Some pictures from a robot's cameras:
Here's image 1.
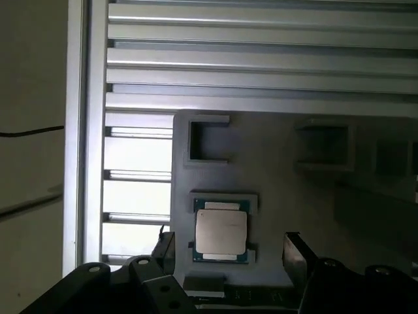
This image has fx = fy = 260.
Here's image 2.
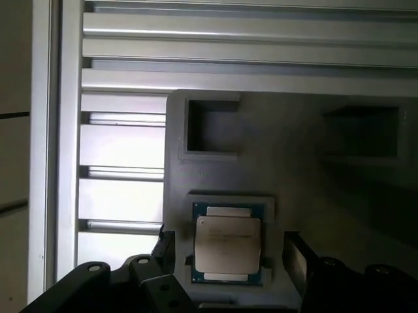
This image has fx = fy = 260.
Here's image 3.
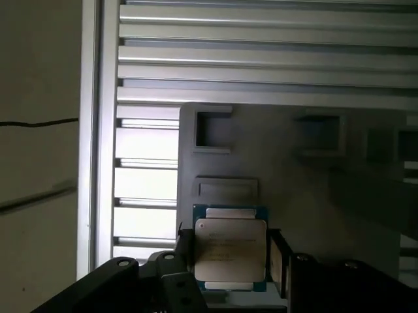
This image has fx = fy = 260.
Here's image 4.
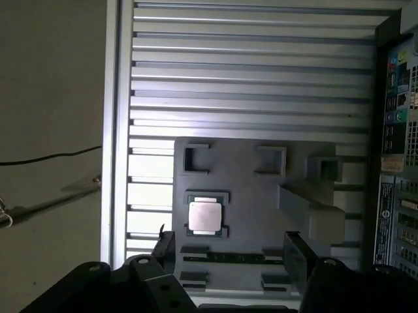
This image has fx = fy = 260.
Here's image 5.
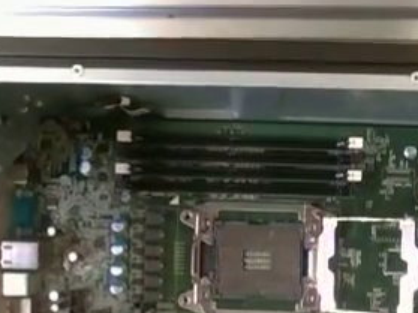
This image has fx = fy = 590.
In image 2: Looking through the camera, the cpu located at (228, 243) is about 16.6 cm away.
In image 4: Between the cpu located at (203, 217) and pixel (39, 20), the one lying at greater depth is pixel (39, 20).
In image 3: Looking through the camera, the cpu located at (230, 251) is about 15.2 cm away.
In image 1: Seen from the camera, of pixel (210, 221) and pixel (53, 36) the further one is pixel (53, 36).
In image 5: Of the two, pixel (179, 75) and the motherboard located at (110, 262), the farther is the motherboard located at (110, 262).
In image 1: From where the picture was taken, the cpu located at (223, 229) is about 21.5 cm away.
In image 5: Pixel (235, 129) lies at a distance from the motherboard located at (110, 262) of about 12.1 cm.
